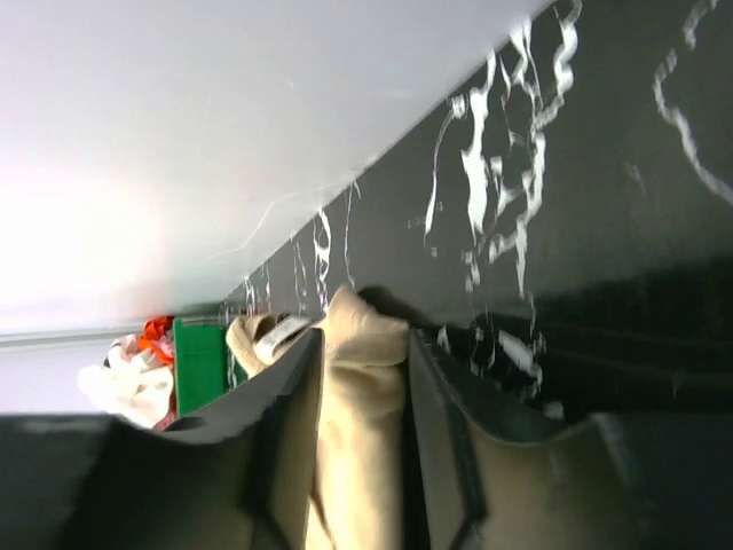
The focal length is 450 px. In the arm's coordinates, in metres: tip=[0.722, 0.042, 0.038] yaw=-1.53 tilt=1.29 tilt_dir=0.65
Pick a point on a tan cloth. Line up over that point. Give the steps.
Tan cloth: at (361, 401)
Where the gripper would land: (389, 337)
Offset right in the picture ~ -0.005 m
Offset up in the picture ~ -0.022 m
Picture right, in the arm's axes = (cos(yaw), sin(yaw)) = (cos(-1.53), sin(-1.53)) = (0.041, -0.999)
Picture up, in the arm's axes = (-sin(yaw), cos(yaw)) = (0.999, 0.041)
Move = offset right * picture right + offset up * picture up = -0.005 * (0.041, -0.999) + (-0.022) * (0.999, 0.041) = (-0.022, 0.004) m
Target = tip + move = (0.722, 0.042) + (-0.022, 0.004) = (0.700, 0.046) m
Distance to move = sqrt((-0.022)**2 + 0.004**2) = 0.022 m
Lined up to begin with (within 0.02 m)? 0.022 >= 0.02, so no
